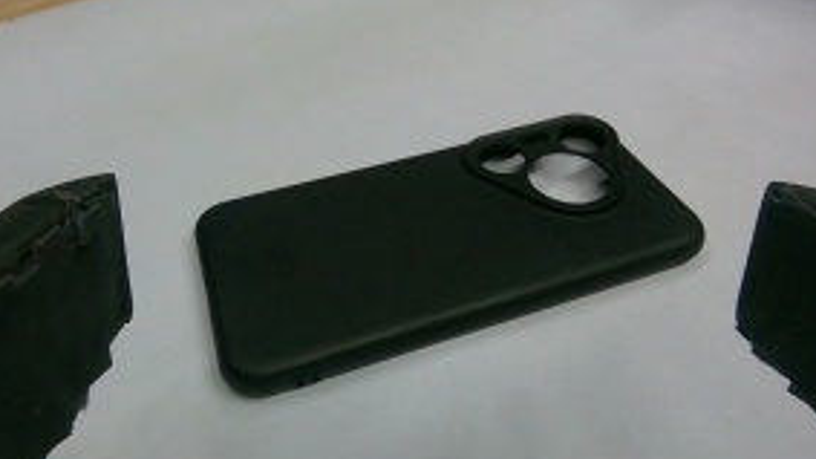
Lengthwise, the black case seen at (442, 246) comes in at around 160 mm.
